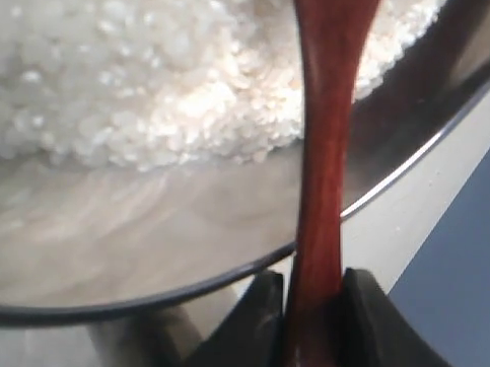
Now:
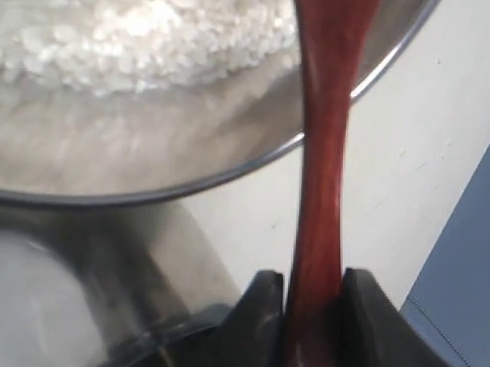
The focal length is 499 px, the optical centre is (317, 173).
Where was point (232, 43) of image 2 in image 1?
[280, 116]
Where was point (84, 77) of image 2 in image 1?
[131, 154]
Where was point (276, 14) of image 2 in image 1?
hidden
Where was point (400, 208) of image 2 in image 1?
[382, 228]
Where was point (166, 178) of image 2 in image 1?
[212, 267]
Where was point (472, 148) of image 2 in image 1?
[456, 173]
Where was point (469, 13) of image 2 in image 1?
hidden
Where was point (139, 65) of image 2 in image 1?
[187, 141]
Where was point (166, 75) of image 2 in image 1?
[210, 148]
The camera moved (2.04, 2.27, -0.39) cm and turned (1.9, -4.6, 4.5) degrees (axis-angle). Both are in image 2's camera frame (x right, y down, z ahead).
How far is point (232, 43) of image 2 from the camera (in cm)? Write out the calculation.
Same point in image 1: (280, 116)
Lens distortion: small
Without the rotation = (280, 116) rotated by (-1.9, 4.6, -4.5) degrees = (316, 134)
Shift in y = 134 - 43 = 91 px
Pixels from centre = 134 - 173 = -39 px
Depth = (focal length × move down - pixels from centre × move ahead) / shift = (499 × 2.27 - (-39) × (-0.39)) / 91 = (1132.73 - 15.21) / 91 = 1117.52 / 91 = 12.3 cm
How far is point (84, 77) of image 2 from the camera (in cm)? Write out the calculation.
Same point in image 1: (131, 154)
Lens distortion: small
Without the rotation = (131, 154) rotated by (-1.9, 4.6, -4.5) degrees = (175, 184)
Shift in y = 184 - 77 = 107 px
Pixels from centre = 184 - 173 = 11 px
Depth = (focal length × move down - pixels from centre × move ahead) / shift = (499 × 2.27 - 11 × (-0.39)) / 107 = (1132.73 - (-4.29)) / 107 = 1137.02 / 107 = 10.6 cm
